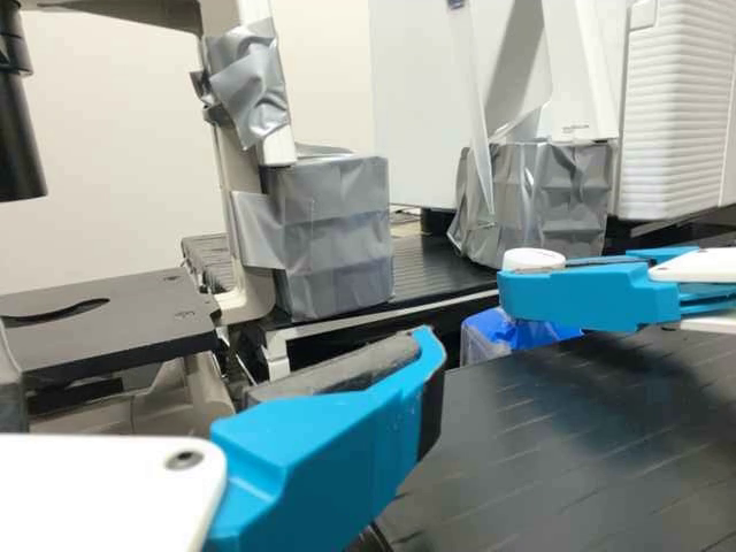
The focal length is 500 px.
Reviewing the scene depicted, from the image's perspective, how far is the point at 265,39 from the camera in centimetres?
31.6

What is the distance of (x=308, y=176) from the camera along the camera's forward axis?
1.144ft

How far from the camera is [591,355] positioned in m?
0.288

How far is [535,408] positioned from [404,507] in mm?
90

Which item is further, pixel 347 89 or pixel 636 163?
pixel 347 89

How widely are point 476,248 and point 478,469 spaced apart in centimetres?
32.7

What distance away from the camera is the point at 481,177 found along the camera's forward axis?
0.396m

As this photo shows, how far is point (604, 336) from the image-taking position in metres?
0.313

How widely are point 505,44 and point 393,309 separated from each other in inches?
12.73

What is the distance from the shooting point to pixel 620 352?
28.9 centimetres

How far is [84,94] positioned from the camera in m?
0.948

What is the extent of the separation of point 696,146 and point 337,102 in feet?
2.701

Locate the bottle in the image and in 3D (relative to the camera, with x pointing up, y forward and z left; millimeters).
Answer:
(506, 335), at (-39, 330, -91)

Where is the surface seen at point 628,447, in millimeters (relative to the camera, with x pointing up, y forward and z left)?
(-69, 205, -105)

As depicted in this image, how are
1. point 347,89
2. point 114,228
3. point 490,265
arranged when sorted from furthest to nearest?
point 347,89
point 114,228
point 490,265

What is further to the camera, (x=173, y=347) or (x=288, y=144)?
(x=288, y=144)

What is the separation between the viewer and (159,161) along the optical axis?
40.01 inches

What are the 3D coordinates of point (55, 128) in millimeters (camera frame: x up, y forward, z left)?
(276, 943, 580)
